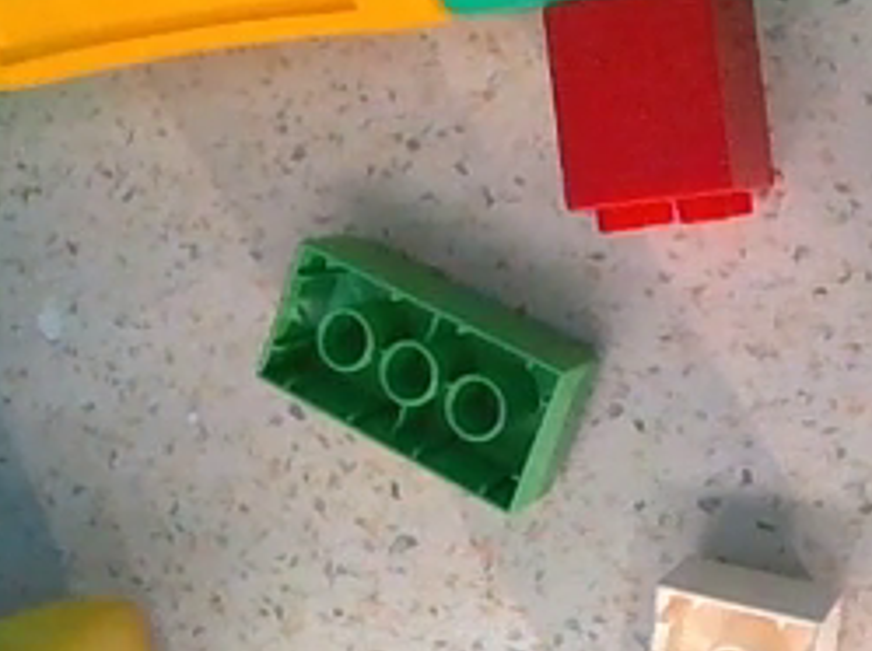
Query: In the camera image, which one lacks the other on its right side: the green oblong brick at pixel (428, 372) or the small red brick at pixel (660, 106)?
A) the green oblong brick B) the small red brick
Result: B) the small red brick
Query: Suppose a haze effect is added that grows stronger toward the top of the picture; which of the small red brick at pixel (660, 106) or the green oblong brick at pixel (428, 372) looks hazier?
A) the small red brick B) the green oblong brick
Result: A) the small red brick
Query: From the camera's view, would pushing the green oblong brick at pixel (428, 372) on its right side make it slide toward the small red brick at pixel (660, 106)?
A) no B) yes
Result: A) no
